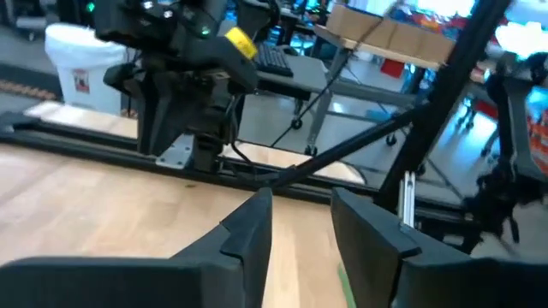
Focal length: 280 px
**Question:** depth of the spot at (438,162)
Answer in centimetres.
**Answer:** 289.6 cm

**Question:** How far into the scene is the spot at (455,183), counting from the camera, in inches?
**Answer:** 101.4 in

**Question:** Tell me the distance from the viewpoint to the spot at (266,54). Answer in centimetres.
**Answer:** 116.0 cm

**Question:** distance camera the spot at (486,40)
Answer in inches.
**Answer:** 15.5 in

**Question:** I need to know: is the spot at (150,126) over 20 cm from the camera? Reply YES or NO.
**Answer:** YES

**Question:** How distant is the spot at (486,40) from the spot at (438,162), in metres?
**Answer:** 2.879 m

